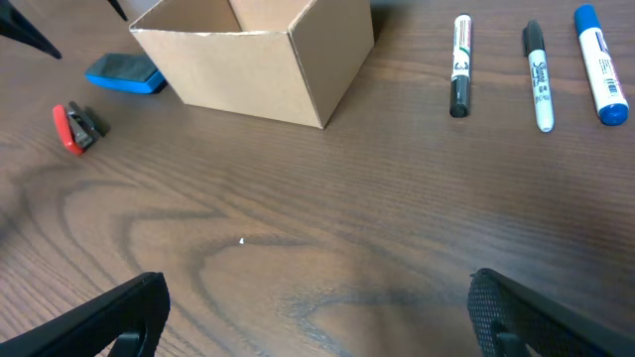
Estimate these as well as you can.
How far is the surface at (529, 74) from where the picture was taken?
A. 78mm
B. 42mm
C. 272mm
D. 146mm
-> C. 272mm
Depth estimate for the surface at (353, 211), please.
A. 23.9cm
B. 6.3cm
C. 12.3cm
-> A. 23.9cm
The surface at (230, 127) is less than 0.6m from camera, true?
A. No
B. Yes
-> B. Yes
